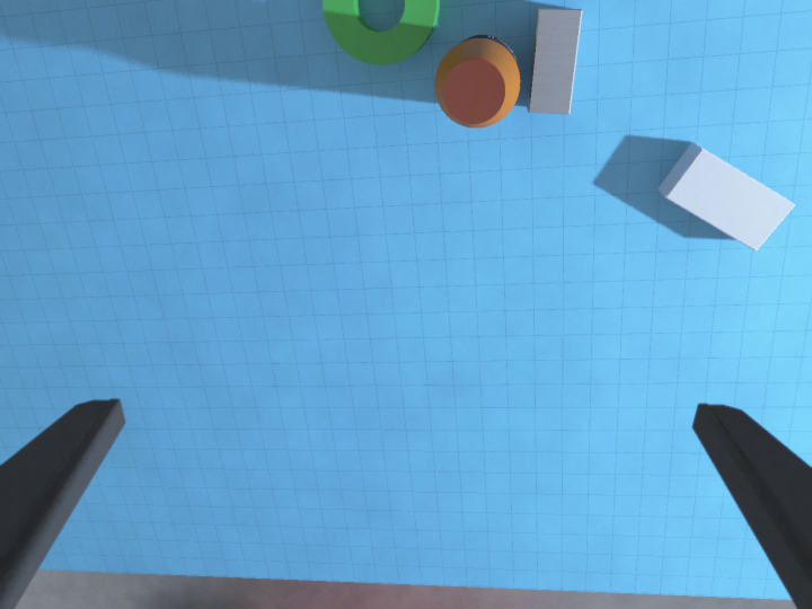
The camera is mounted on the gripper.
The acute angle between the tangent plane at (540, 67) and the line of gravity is 90 degrees.
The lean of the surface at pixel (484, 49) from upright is 21 degrees.
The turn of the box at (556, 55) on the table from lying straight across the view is 88 degrees.
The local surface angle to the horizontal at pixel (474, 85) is 0 degrees.
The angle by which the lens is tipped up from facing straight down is 25 degrees.
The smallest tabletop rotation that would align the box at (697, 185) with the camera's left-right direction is 29 degrees.
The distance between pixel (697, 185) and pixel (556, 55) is 0.12 m.
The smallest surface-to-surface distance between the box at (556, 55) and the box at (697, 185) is 0.08 m.
